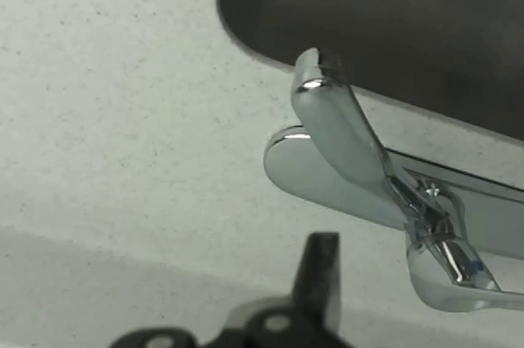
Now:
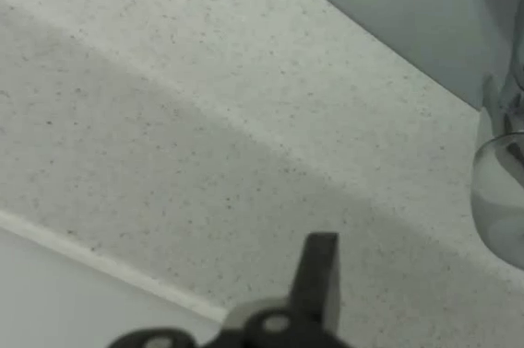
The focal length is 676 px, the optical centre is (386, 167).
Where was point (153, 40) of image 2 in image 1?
[208, 251]
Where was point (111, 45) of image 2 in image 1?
[183, 262]
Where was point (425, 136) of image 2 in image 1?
[386, 257]
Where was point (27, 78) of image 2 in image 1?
[141, 296]
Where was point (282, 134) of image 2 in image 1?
hidden
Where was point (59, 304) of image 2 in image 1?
out of view
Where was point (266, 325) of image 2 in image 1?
on the gripper
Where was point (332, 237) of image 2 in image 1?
on the gripper
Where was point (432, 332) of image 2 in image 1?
out of view
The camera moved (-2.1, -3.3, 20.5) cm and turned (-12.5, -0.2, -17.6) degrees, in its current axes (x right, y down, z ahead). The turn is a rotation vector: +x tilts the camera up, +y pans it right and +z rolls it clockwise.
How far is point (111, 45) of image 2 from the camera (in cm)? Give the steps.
Same point in image 1: (183, 262)
Lens distortion: small
With the camera's turn undone = (183, 262) rotated by (12.5, 0.2, 17.6) degrees = (188, 50)
Shift in x = 188 - 111 = 77 px
Pixels from centre = 188 - 386 = -198 px
Depth = (focal length * move right - pixels from centre * move ahead) / shift = (676 * (-2.1) - (-198) * 20.5) / 77 = (-1419.6 - (-4059)) / 77 = 2639.4 / 77 = 34.3 cm
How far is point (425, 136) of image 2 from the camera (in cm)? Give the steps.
Same point in image 1: (386, 257)
Lens distortion: small
With the camera's turn undone = (386, 257) rotated by (12.5, 0.2, 17.6) degrees = (384, 107)
Shift in x = 384 - 425 = -41 px
Pixels from centre = 384 - 386 = -2 px
Depth = (focal length * move right - pixels from centre * move ahead) / shift = (676 * (-2.1) - (-2) * 20.5) / (-41) = (-1419.6 - (-41)) / (-41) = -1378.6 / (-41) = 33.6 cm
